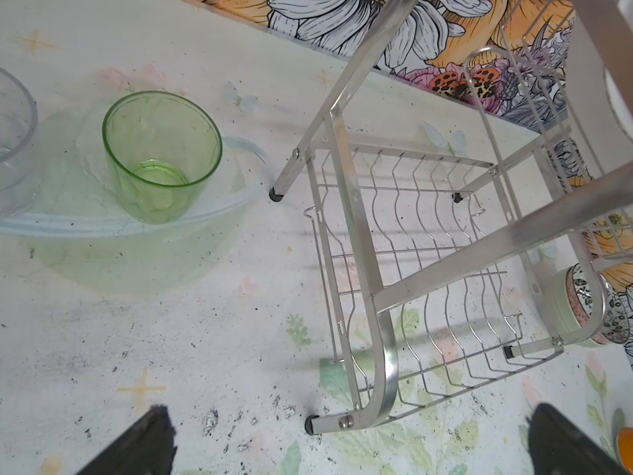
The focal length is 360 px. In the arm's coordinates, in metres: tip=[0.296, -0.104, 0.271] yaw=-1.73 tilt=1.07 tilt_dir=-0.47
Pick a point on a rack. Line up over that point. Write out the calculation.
Rack: at (443, 270)
Going straight down, the gripper lands at: (190, 444)
Offset right in the image ≈ 0.079 m
Offset up in the image ≈ 0.072 m
Image right, in the arm's axes = (cos(yaw), sin(yaw)) = (cos(-1.73), sin(-1.73)) = (-0.159, -0.987)
Image up, in the arm's axes = (-sin(yaw), cos(yaw)) = (0.987, -0.159)
Move = offset right * image right + offset up * image up = 0.079 * (-0.159, -0.987) + 0.072 * (0.987, -0.159) = (0.059, -0.089) m
New position = tip + move = (0.296, -0.104) + (0.059, -0.089) = (0.355, -0.193) m
Length of the move = sqrt(0.059^2 + (-0.089)^2) = 0.107 m
Lined up before moving (within 0.02 m)? 0.107 >= 0.02, so no
